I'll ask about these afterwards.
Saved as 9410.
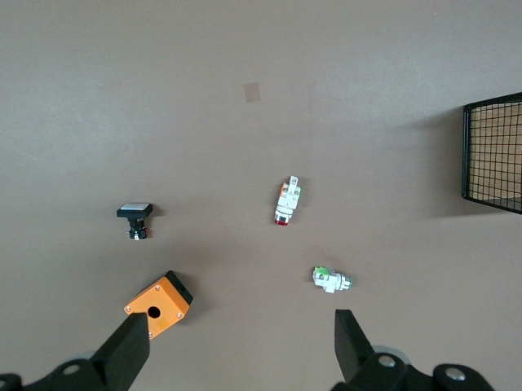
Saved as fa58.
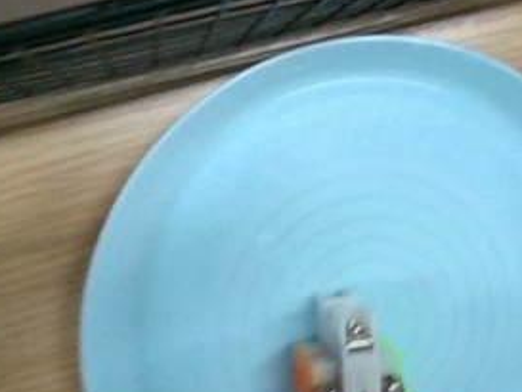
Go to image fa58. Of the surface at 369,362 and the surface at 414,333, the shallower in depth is the surface at 369,362.
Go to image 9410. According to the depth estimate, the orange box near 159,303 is 52.0 cm from the camera.
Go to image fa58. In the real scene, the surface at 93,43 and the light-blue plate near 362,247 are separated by 11.9 cm, point to point.
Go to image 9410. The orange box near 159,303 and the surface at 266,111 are 36.4 cm apart.
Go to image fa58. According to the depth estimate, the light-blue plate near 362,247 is 24.8 cm from the camera.
